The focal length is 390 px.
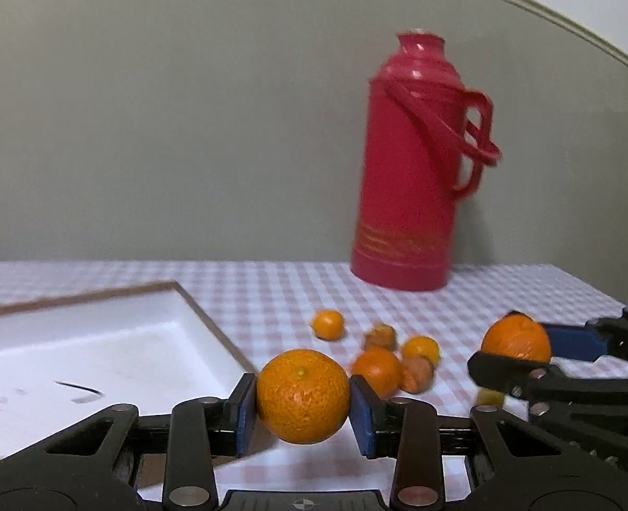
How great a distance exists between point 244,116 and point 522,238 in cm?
58.1

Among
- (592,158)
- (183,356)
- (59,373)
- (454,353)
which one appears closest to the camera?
(59,373)

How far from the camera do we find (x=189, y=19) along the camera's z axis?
0.51m

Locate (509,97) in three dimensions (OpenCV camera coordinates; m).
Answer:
(0.373, -0.308, 0.638)

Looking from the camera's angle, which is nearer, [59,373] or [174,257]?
[59,373]

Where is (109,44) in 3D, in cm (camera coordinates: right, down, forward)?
(-32.3, -34.7, 49.9)

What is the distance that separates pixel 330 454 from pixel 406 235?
0.34 meters

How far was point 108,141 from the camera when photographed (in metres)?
0.54

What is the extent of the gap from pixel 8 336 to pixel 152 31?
19.25 inches

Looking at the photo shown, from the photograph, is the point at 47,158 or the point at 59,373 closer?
the point at 59,373

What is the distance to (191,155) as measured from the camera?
0.58m

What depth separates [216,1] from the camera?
51.3cm

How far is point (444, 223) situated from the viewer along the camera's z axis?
0.52 m

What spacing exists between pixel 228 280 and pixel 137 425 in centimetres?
43.4

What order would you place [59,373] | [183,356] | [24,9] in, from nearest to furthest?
[59,373] → [183,356] → [24,9]

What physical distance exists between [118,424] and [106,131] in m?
0.59

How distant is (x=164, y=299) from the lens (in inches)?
14.63

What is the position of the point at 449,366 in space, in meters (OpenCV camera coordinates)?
(0.131, 0.104, 0.348)

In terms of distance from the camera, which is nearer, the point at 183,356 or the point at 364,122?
the point at 183,356

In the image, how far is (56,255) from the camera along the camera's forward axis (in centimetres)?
57.4

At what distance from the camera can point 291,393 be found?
5.01 inches

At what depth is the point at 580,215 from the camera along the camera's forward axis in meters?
0.74

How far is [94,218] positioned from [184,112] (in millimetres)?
228
